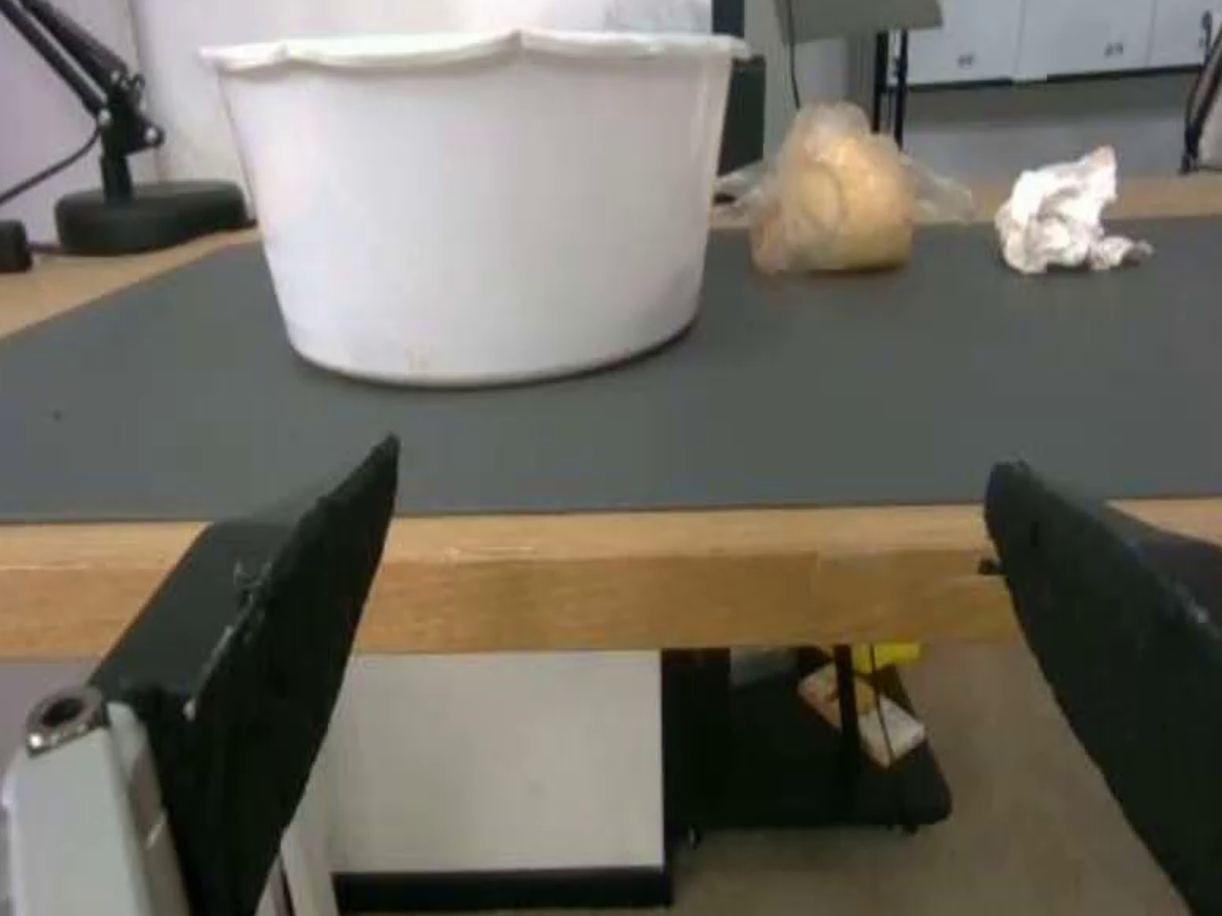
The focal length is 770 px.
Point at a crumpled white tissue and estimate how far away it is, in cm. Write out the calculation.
Position in the image: (1065, 213)
Edge pixels: (996, 242), (1109, 207)
Apparent size = √((1109 - 996)² + (242 - 207)²) = 118 px
True size ≈ 6.7 cm
Distance = focal length × true size / apparent size = 770 × 6.7 / 118 = 43.7 cm
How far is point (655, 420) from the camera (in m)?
0.271
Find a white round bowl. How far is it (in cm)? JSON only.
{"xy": [483, 201], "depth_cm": 26.7}
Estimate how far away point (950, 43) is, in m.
2.663
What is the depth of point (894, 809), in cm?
115.5
